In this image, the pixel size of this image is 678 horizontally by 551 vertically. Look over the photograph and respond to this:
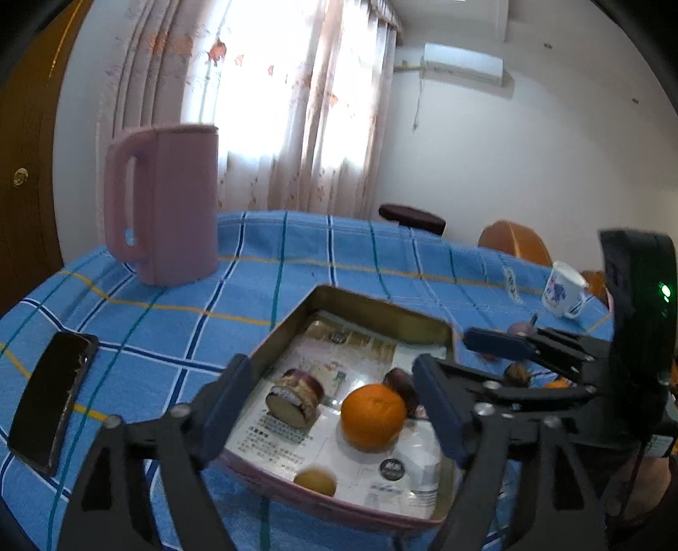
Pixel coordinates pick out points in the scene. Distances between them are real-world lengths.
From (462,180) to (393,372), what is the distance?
2.54 meters

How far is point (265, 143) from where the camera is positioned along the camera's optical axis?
111.4 centimetres

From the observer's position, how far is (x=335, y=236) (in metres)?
0.44

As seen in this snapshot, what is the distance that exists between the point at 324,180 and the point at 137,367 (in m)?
1.75

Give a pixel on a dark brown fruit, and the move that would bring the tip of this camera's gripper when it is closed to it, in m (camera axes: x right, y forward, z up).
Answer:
(400, 387), offset (0.051, 0.048, -0.038)

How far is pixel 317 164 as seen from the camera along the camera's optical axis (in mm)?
1529

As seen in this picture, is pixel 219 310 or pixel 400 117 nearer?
pixel 219 310

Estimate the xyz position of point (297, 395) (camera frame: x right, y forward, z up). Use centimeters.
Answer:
(-2.2, 15.8, -6.8)

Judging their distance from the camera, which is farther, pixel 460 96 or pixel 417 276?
pixel 460 96

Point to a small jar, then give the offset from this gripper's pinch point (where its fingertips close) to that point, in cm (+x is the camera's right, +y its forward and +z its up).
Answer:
(294, 400), offset (-2.4, 2.5, -3.7)

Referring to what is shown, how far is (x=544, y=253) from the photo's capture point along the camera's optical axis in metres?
1.12

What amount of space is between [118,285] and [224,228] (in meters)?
0.21

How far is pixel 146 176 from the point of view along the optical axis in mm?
229

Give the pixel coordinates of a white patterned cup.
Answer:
(565,288)

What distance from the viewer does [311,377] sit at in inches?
6.84

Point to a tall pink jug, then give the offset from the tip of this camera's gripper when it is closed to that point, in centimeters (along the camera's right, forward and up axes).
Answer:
[169, 212], offset (-20.0, 13.4, 13.1)

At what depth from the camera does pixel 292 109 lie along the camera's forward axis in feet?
3.70

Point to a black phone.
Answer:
(51, 398)

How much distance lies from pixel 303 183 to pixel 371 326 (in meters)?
1.39

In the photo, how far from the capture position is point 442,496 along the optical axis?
11.4 centimetres

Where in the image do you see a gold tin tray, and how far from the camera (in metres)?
(381, 305), 0.261 metres

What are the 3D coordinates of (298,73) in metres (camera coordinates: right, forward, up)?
(-0.174, 1.013, 1.152)

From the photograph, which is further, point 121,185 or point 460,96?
point 460,96
